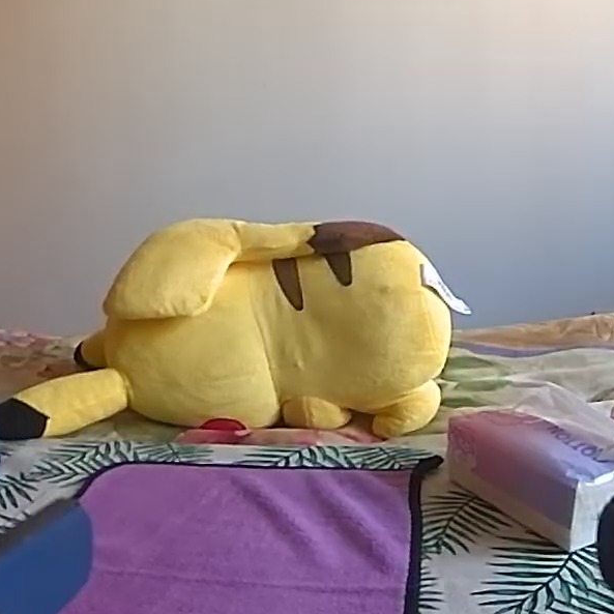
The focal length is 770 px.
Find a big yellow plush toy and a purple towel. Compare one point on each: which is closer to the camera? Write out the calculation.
Big yellow plush toy: pixel (255, 324), depth ≈ 78.3 cm
Purple towel: pixel (215, 562), depth ≈ 48.5 cm
Comparison: 48.5 < 78.3
Closer to the camera: purple towel
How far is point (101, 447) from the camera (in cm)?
69.6
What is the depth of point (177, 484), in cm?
60.8
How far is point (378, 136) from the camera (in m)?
1.71
